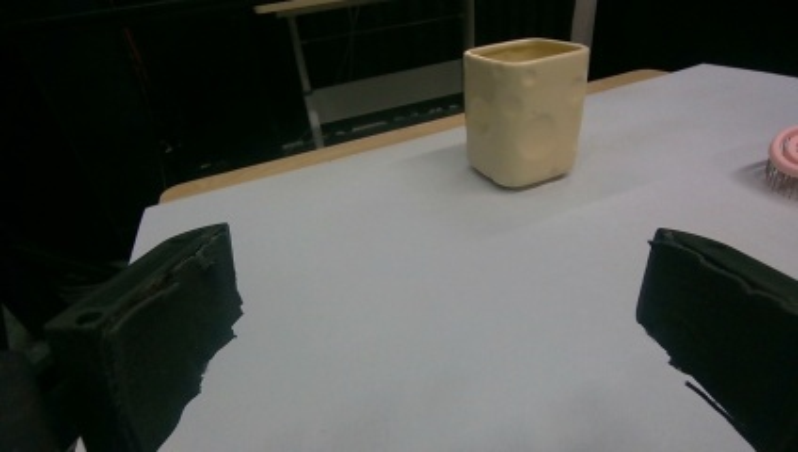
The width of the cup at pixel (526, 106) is 0.098m.
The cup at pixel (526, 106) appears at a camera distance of 0.321m.
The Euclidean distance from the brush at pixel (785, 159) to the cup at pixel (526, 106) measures 0.203m.
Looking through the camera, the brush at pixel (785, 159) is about 0.313m away.
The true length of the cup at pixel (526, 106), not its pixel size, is 0.139m.
